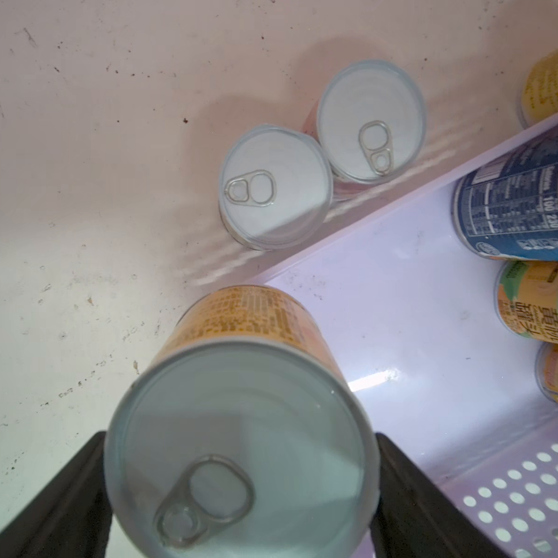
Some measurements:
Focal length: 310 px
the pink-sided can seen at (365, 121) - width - 0.07 meters.
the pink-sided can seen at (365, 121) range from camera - 0.21 meters.
